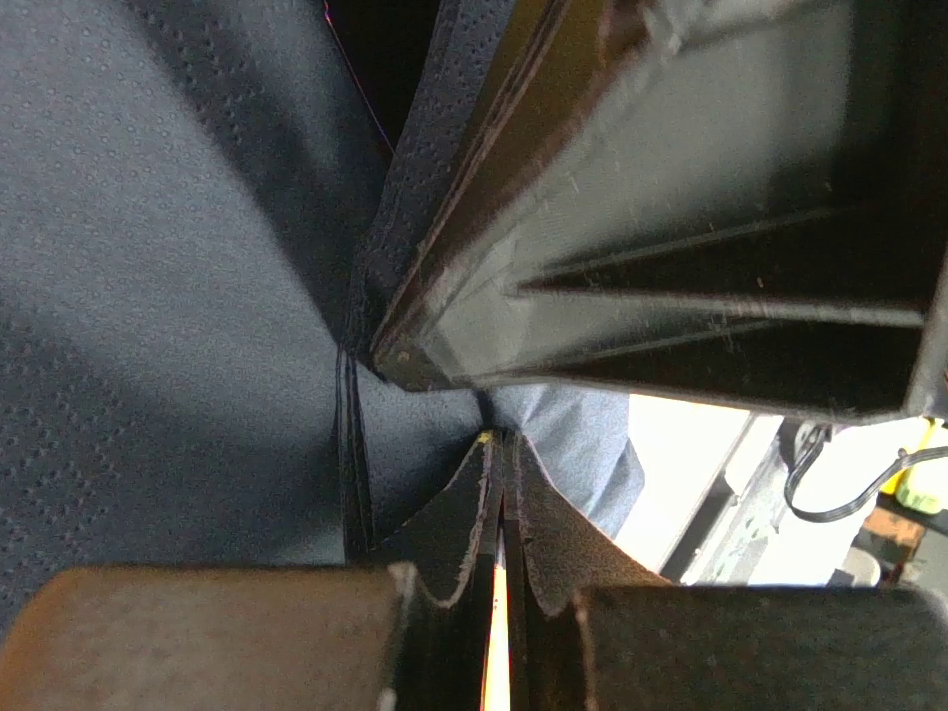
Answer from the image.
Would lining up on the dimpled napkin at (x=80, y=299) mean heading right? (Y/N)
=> N.
